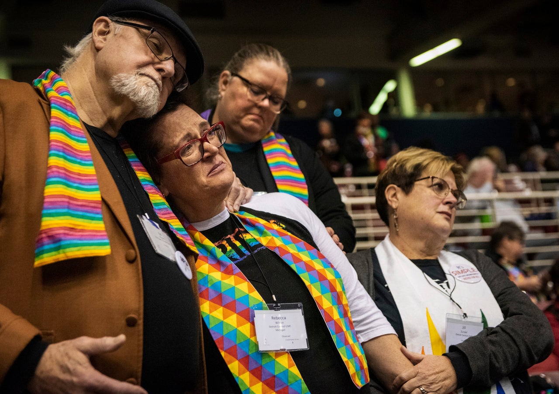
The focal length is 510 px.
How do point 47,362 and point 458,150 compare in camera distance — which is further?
point 458,150

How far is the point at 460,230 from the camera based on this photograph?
6.08 metres

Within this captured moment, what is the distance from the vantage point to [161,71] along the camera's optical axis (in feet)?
5.32

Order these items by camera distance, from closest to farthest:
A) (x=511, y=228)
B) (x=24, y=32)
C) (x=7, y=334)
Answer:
(x=7, y=334)
(x=511, y=228)
(x=24, y=32)

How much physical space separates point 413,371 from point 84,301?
3.79 ft

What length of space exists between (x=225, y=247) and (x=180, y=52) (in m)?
0.68

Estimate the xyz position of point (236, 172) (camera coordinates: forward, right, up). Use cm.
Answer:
(231, -19, 11)

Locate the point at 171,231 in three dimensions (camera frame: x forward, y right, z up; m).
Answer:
(1.58, -0.34, -0.11)

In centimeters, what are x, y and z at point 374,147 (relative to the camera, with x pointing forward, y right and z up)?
(773, 144, 76)

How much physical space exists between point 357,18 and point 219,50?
2918 millimetres

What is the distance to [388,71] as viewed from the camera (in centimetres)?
1143

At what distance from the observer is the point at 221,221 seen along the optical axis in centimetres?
178

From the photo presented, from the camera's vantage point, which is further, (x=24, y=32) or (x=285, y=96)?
(x=24, y=32)

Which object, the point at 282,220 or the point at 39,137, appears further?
the point at 282,220

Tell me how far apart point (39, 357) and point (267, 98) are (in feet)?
5.29

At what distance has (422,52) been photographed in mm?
10227

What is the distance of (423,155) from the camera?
7.84 ft

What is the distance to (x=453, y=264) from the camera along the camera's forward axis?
228cm

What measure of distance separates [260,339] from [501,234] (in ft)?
12.2

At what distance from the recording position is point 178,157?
168 centimetres

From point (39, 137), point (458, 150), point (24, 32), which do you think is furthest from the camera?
point (458, 150)

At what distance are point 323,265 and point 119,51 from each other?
3.14 feet

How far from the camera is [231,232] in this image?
1.79 metres
